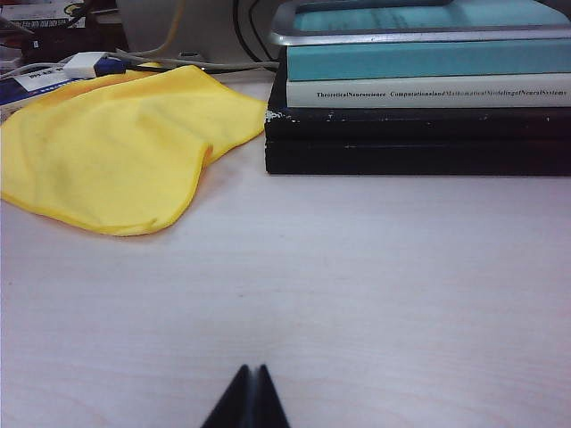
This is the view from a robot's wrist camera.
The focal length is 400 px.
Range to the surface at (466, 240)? Approximately 290 mm
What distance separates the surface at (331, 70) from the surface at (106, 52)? Approximately 371 mm
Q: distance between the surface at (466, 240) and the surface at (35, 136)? Approximately 427 mm
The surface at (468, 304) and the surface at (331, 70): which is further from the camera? The surface at (331, 70)
